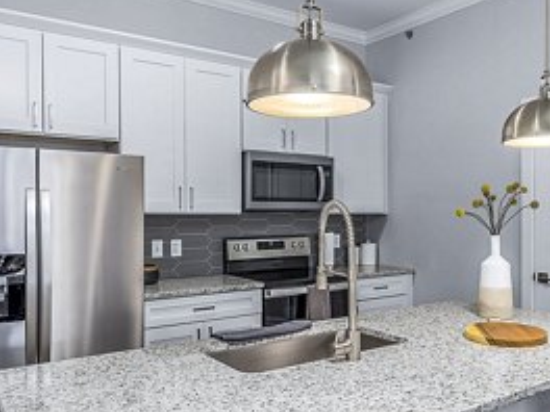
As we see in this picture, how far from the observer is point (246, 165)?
3.87 metres

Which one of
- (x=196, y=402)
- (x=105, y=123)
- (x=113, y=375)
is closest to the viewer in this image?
(x=196, y=402)

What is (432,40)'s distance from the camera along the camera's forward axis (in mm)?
4309

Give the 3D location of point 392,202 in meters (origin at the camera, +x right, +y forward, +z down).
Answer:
(1.02, 4.69, -0.02)

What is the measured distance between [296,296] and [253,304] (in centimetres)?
34

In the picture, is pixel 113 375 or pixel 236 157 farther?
pixel 236 157

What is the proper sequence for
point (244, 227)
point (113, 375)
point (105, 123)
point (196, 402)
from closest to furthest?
point (196, 402) < point (113, 375) < point (105, 123) < point (244, 227)

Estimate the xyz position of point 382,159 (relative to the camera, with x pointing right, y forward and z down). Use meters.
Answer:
(0.93, 4.67, -0.39)

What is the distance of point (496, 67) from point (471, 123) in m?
0.42

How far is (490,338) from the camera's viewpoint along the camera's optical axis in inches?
71.3

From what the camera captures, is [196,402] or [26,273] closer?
[196,402]

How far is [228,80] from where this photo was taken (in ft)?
12.7

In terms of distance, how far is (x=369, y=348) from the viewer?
1.95 metres

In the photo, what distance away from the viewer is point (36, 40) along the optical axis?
3.27 metres

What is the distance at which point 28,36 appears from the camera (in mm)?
3243

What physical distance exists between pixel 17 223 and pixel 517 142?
228 centimetres

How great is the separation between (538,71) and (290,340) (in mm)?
2606

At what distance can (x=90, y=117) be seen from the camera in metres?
3.41

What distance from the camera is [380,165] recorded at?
4.65 m

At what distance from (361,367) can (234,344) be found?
463 mm

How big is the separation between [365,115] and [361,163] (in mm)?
400

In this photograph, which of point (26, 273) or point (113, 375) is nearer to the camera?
point (113, 375)

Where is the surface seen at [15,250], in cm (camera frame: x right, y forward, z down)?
(-121, 282, 22)
